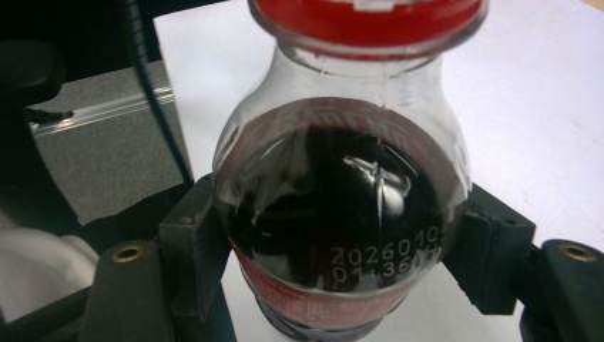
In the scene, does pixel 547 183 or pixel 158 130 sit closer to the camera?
pixel 547 183

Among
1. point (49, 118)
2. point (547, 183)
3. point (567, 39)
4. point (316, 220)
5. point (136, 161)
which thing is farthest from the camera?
point (49, 118)

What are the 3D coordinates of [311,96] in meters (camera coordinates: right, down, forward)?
(0.002, -0.016, 0.065)

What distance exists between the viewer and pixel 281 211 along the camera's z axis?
0.220ft

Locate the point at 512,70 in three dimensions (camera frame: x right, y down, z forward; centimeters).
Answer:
(20.9, -10.0, 30.5)

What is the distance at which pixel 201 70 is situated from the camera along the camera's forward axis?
12.78 inches

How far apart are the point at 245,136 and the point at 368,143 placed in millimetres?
29

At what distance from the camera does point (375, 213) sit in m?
0.07

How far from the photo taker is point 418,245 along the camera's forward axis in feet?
0.23

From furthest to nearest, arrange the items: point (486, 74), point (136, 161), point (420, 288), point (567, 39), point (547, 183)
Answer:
point (136, 161)
point (567, 39)
point (486, 74)
point (547, 183)
point (420, 288)

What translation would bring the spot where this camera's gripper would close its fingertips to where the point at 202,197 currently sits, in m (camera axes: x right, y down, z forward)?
(-0.035, 0.001, -0.029)

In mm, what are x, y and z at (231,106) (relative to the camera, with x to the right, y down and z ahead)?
(-66, -61, 292)

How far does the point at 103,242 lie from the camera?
0.30 m

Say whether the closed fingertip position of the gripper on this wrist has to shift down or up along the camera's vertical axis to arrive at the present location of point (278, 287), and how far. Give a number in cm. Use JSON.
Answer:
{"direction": "down", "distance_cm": 2.1}

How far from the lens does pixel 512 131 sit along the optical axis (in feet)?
0.85

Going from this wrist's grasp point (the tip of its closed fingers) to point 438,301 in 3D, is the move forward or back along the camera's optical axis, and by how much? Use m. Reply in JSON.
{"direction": "forward", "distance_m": 0.071}

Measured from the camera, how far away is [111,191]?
993 mm

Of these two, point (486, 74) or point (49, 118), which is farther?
point (49, 118)

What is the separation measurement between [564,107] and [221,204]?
32.6 cm

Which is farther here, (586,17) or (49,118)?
(49,118)

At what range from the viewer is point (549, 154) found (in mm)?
243

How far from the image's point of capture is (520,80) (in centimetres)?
29.6

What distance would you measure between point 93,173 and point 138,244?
1174 millimetres

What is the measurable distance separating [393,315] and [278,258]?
141mm

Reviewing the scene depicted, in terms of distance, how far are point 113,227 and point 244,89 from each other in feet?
0.65

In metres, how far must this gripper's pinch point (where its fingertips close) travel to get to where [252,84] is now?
0.22

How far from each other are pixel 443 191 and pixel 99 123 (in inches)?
54.20
